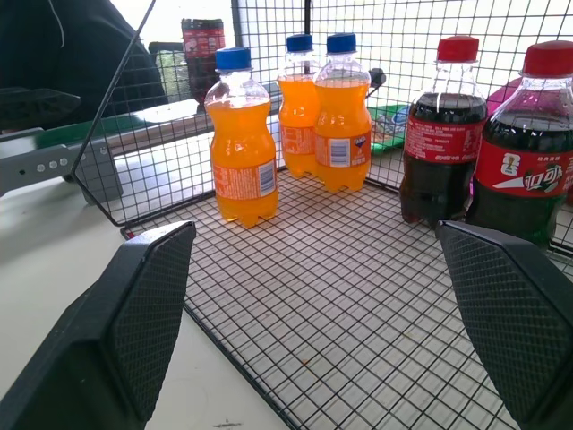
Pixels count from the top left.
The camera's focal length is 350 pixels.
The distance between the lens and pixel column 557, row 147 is 22.4 centimetres.
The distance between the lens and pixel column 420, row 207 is 31.3 centimetres.
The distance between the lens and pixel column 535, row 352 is 6.4 centimetres.
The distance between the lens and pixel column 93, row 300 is 6.2 centimetres.
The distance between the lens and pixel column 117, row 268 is 6.9 centimetres.
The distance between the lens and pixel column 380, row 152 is 48.9 centimetres.
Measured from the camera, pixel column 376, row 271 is 28.5 centimetres away.
